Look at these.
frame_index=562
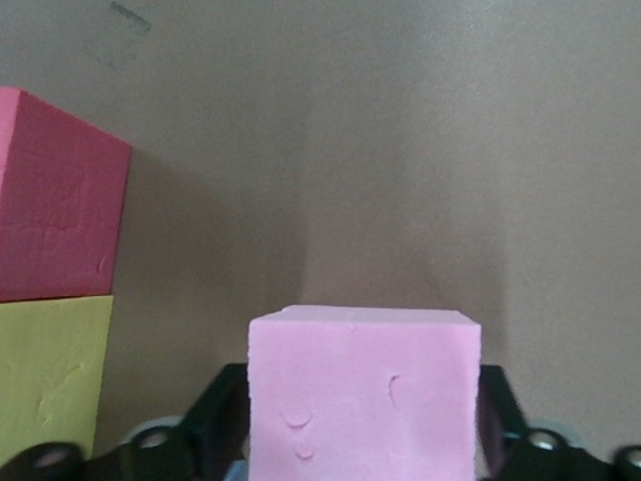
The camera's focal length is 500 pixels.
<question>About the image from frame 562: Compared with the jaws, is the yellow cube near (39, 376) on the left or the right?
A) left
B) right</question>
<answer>A</answer>
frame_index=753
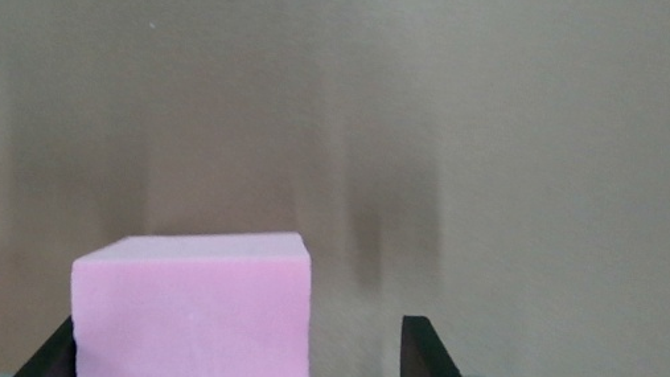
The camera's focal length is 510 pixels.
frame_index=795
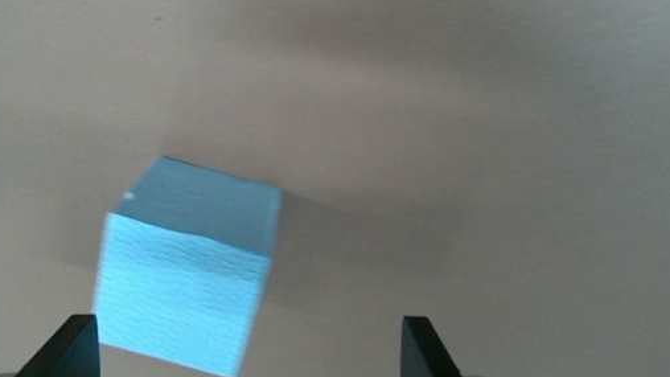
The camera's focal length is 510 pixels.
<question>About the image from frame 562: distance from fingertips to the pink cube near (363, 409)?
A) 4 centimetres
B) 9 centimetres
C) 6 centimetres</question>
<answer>A</answer>
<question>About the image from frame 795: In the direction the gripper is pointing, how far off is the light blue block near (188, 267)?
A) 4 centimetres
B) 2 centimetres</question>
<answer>B</answer>
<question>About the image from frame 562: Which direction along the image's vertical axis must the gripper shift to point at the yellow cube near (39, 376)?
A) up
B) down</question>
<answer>A</answer>
